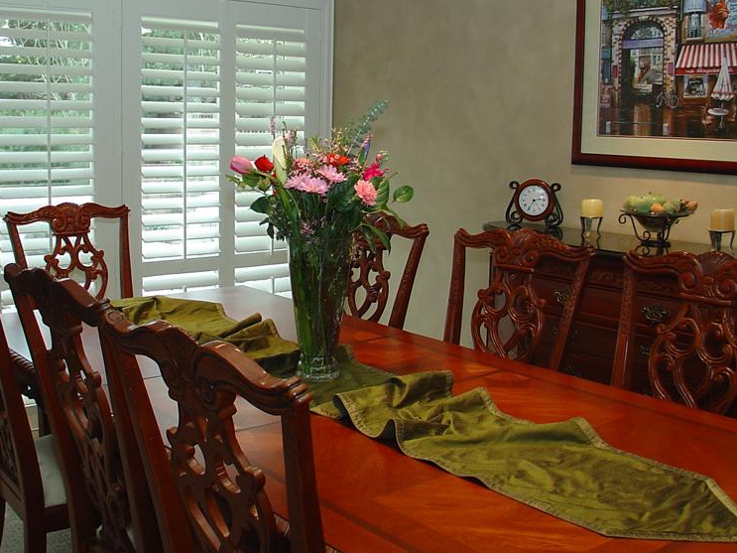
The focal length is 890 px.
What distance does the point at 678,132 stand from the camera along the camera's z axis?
139 inches

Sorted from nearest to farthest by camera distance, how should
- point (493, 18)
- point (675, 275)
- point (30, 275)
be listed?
point (30, 275), point (675, 275), point (493, 18)

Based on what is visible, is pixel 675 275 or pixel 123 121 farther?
pixel 123 121

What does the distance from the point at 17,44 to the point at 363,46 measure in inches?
72.0

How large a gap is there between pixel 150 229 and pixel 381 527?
310 centimetres

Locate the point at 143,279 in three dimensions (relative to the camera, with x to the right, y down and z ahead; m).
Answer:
(-1.13, 0.01, 4.39)

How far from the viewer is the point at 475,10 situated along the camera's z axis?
4.22 metres

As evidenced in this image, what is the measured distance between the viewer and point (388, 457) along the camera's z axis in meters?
1.85

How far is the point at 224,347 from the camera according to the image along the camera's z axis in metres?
1.34

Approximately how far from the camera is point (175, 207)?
4416 mm

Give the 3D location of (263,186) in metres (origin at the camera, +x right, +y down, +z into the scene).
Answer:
(-0.27, -0.23, 2.24)

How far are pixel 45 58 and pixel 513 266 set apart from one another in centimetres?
245

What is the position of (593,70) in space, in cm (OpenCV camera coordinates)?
(94, -87, 378)

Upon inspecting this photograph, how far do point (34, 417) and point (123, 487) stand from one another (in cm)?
217

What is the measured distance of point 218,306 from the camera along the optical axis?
119 inches

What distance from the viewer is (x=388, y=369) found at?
246 centimetres

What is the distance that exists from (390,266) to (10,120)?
2.11 m

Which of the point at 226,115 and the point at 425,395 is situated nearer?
the point at 425,395

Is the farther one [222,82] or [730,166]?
[222,82]

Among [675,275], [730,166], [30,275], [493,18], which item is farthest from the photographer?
[493,18]

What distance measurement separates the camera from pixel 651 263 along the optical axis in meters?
2.46

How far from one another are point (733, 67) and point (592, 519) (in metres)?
2.33

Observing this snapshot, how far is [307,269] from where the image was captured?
2.26 m
